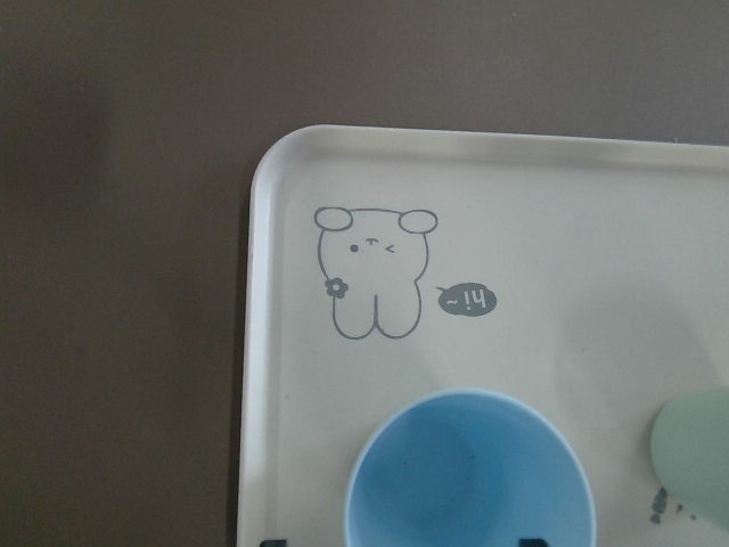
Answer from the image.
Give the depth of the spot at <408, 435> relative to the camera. 9.6 inches from the camera.
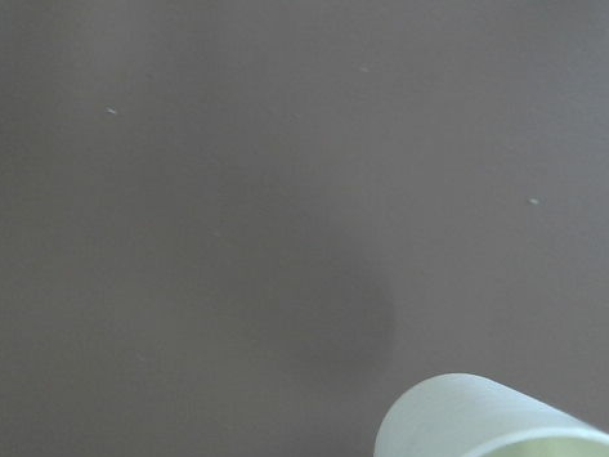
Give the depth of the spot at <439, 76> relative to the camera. 11.4 inches from the camera.
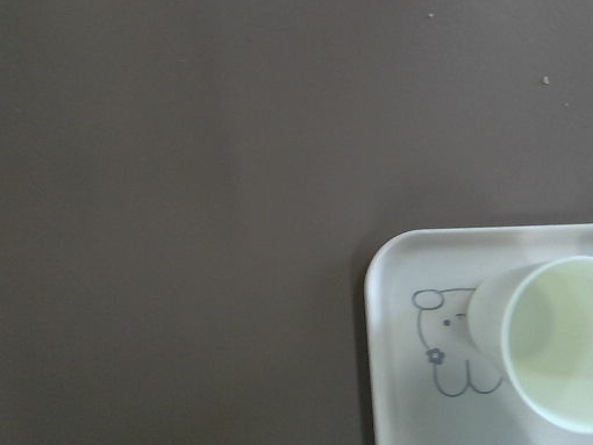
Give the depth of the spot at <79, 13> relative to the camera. 12.7 inches from the camera.
